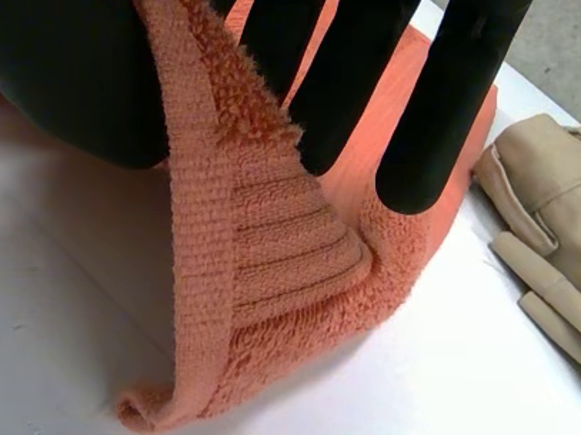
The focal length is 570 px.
- Could you check which is nearer to the camera, the point at column 516, row 427 or the point at column 558, row 72?
- the point at column 516, row 427
- Please tell me the depth of the point at column 464, row 265 as seen from the camera. I need it in inches.
- approx. 9.4 inches
- Compare the depth of the point at column 331, row 404 and the point at column 523, row 250; which is closer to the camera?
- the point at column 331, row 404
- depth from camera for the point at column 390, row 178
I need it in inches.
- approx. 5.1 inches
